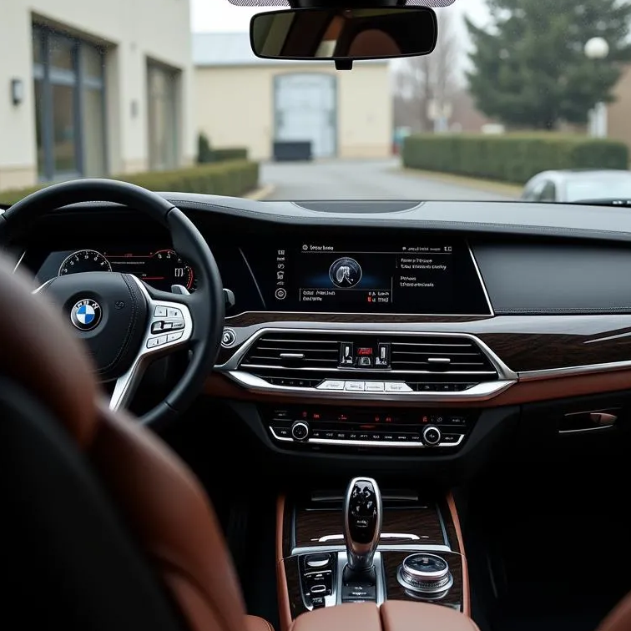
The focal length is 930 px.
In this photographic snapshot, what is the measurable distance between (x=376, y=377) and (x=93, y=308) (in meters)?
1.01

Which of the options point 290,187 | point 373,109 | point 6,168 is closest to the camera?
point 290,187

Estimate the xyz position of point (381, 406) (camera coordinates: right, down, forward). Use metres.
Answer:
(0.21, 0.28, 2.87)

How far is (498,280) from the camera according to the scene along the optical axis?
2.94m

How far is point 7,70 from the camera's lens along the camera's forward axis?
7.20 metres

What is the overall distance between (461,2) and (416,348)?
1.16 metres

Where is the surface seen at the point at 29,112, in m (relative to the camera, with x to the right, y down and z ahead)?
(-2.34, -1.66, 7.67)

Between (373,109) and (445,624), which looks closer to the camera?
(445,624)

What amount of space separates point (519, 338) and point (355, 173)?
2.81m

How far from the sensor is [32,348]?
0.78 metres

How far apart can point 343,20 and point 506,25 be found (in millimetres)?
18345

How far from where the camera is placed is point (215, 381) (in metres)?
2.95

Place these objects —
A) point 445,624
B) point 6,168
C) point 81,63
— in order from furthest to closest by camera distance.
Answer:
1. point 81,63
2. point 6,168
3. point 445,624

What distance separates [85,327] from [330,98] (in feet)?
36.7

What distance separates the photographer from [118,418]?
904 mm

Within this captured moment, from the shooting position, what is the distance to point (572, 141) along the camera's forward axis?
12.1 meters

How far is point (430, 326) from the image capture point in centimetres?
287

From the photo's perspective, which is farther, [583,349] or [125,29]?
[125,29]

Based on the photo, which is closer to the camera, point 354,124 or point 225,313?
point 225,313

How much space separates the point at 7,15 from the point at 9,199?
2.81m

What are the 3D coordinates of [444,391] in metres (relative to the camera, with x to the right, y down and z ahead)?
(0.40, 0.24, 2.86)

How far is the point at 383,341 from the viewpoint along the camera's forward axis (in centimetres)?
287

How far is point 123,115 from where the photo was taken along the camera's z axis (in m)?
11.4
